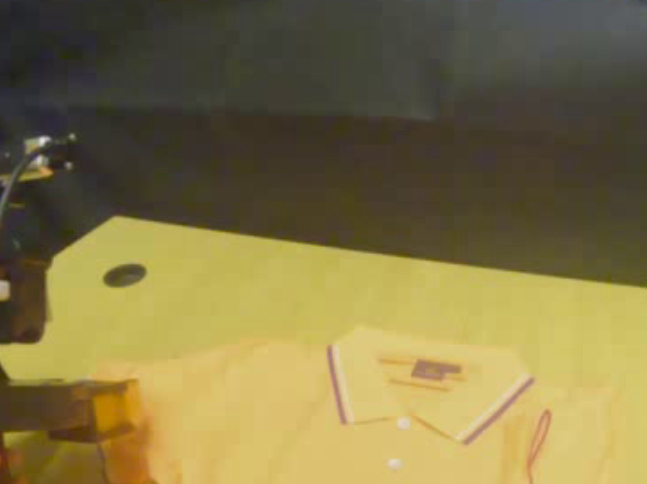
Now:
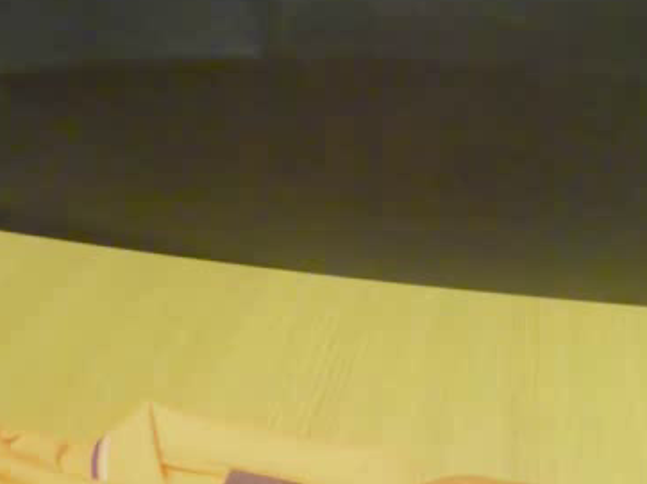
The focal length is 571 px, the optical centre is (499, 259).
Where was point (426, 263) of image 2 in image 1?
[519, 255]
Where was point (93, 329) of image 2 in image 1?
[297, 285]
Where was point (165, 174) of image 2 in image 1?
[349, 190]
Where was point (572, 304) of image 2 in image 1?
[610, 284]
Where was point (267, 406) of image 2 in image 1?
[429, 325]
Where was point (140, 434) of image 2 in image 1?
[353, 334]
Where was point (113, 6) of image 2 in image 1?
[320, 76]
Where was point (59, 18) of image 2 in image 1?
[273, 77]
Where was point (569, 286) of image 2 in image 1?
[608, 273]
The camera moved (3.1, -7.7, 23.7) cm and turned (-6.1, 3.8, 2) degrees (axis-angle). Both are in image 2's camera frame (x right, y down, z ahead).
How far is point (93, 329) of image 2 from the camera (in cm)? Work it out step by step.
Match in image 1: (297, 285)
Lens distortion: too large to triangulate
Depth ≈ 31.8 cm
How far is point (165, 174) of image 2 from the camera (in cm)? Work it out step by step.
Match in image 1: (349, 190)
Lens distortion: too large to triangulate
Depth ≈ 36.6 cm
